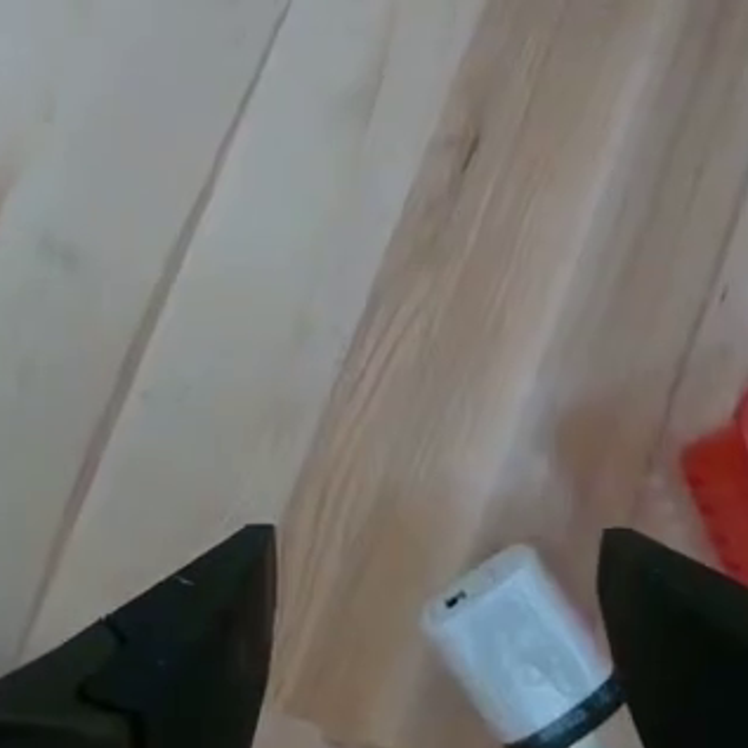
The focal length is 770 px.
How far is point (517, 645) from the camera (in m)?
0.15
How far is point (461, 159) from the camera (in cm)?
18.5
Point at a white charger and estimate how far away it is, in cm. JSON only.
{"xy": [520, 650], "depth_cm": 15.0}
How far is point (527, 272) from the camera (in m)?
0.18
